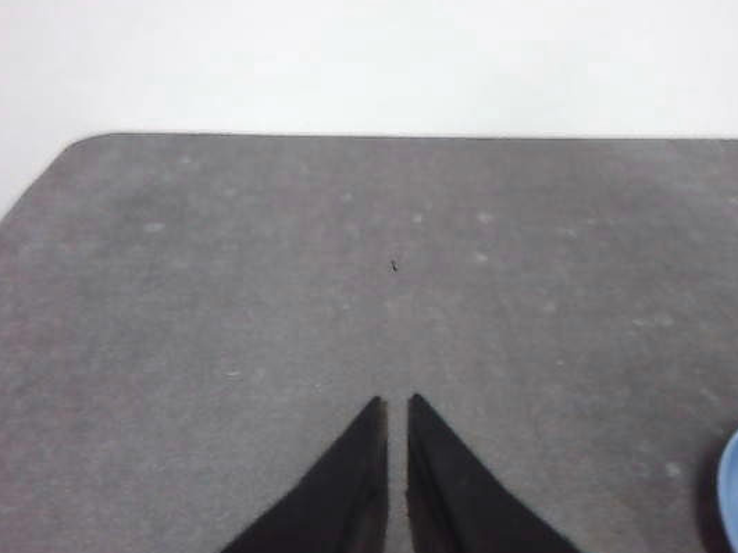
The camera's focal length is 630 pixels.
**Which one's further back, the point at 296,405 or the point at 22,242?
1) the point at 296,405 2) the point at 22,242**
2

**What is the distance between the camera and the point at 123,343?
1) 12.0 in 2) 17.4 in 3) 25.3 in**
2

**The point at 492,9 is how far from the point at 274,485?
1) 21.8 in 2) 32.4 in**
1

**quick check: the point at 492,9 or the point at 274,485 closer to cam?
1) the point at 492,9 2) the point at 274,485**
2

